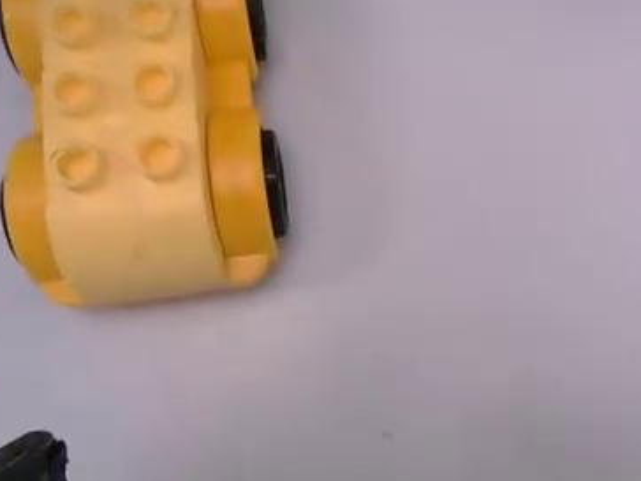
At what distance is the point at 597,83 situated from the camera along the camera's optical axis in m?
0.187

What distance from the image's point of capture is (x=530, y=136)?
0.184 m

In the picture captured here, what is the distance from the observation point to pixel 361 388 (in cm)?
17.2

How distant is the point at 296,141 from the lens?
0.186 m

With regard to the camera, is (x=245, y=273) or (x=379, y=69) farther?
(x=379, y=69)

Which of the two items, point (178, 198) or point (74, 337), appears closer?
point (178, 198)

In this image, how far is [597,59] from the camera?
189 mm

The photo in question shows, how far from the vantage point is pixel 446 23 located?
0.629 ft

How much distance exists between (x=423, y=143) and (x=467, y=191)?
18 mm

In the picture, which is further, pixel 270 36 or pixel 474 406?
pixel 270 36

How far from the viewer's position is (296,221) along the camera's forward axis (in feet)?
0.594

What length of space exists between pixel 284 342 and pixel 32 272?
0.194ft

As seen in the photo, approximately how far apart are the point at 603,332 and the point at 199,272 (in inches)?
4.02

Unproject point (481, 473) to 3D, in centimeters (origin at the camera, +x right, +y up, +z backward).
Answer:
(3.9, -5.7, -16.7)

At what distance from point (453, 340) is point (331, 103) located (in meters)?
0.071

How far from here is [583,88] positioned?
0.613 feet

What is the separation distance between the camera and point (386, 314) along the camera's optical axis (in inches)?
6.90

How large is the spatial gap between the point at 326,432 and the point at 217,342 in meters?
0.035

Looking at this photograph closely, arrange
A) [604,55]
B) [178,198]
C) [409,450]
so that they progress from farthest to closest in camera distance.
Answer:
[604,55], [409,450], [178,198]

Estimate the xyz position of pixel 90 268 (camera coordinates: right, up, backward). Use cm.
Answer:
(-4.7, -0.6, -14.8)

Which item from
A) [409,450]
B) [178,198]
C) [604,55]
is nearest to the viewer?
[178,198]

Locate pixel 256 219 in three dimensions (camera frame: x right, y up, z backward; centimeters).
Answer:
(-1.4, 0.5, -15.3)

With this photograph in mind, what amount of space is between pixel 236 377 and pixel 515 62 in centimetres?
11.3
